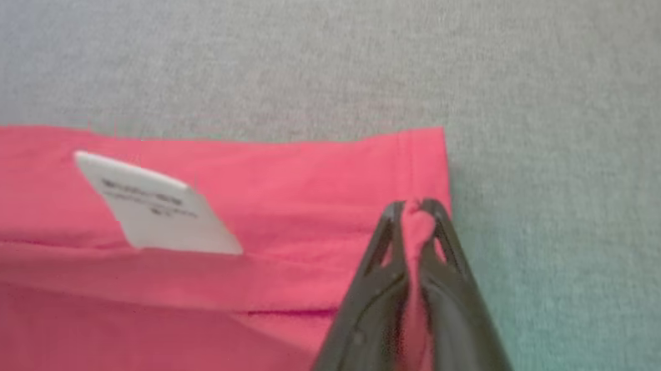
point <298, 66> distance from lens: 0.21 meters
d(point <547, 133>, point <462, 52>): 0.06 meters
point <507, 69> → point <298, 66> length: 0.10 meters
sensor-to-point <224, 57> distance: 0.22 meters
deeper of point <462, 52> and point <244, 364>: Point <462, 52>
range point <266, 239> to point <244, 364>: 0.04 meters
camera range to point <266, 239>: 0.16 meters
